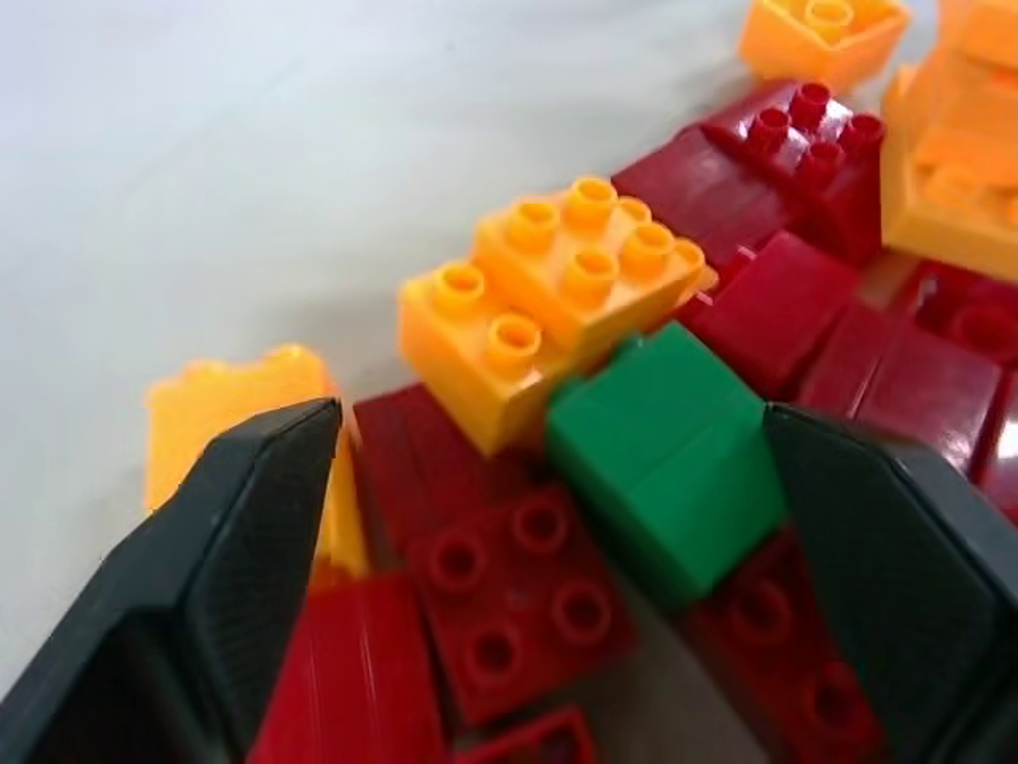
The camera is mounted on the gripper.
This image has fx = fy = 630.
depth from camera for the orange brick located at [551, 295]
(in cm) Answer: It's about 11.1 centimetres away.
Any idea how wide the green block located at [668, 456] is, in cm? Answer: About 3.4 centimetres.
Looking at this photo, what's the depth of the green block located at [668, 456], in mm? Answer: Close to 101 millimetres.
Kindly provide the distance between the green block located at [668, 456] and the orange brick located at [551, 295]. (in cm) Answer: The distance is about 3.4 centimetres.
